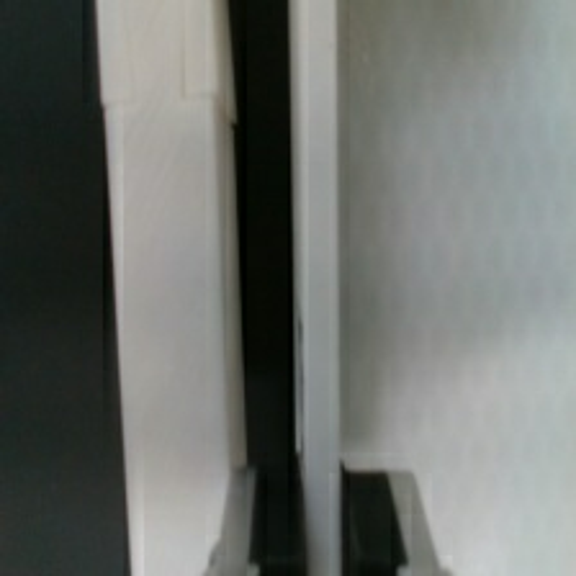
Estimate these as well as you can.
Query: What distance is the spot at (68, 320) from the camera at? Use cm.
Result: 10.8 centimeters.
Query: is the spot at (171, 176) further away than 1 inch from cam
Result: Yes.
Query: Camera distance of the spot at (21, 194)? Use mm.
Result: 105 millimeters.
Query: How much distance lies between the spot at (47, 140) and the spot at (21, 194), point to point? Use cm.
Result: 1.0 centimeters.
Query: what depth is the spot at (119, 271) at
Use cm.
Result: 7.8 centimeters.
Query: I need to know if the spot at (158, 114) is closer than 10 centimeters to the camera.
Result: Yes.
